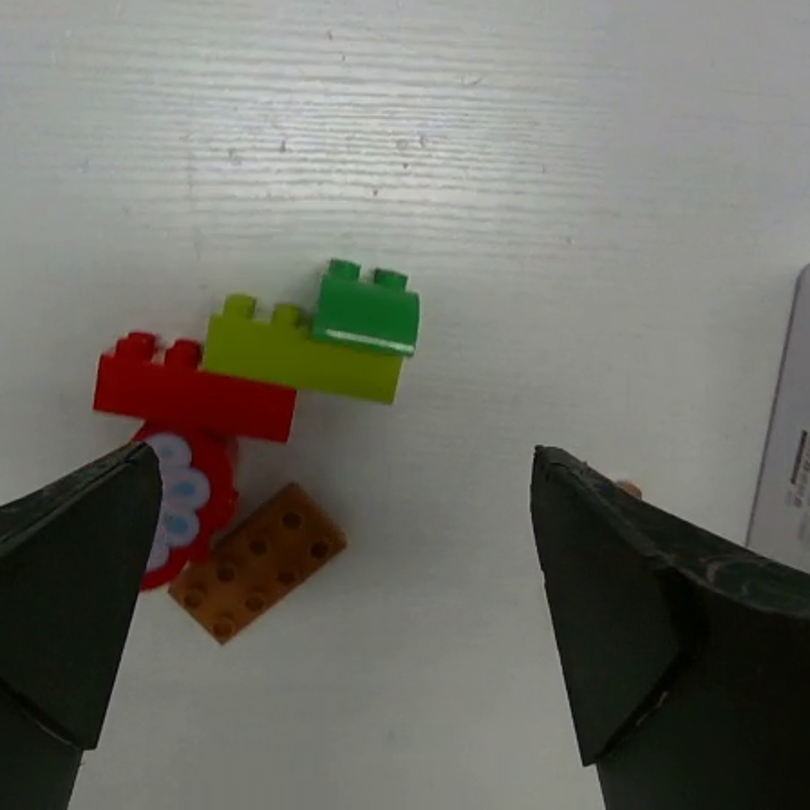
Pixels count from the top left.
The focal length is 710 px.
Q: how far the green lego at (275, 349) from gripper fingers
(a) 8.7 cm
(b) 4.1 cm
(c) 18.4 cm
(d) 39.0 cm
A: (a)
